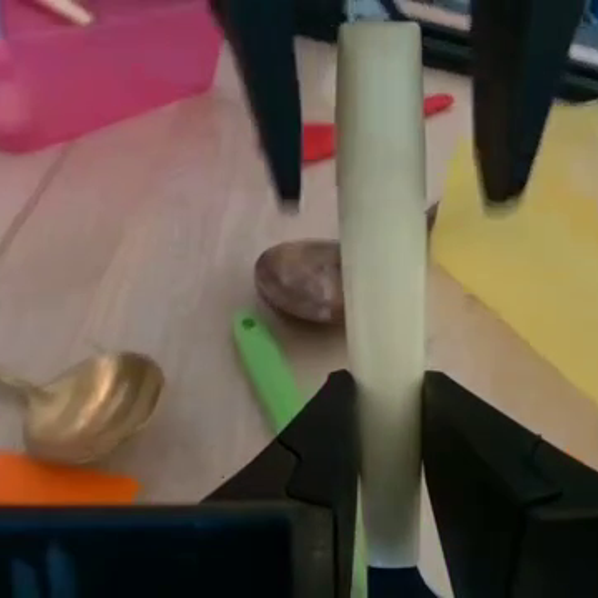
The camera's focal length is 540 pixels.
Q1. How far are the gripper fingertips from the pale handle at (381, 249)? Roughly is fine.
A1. ~1 inch

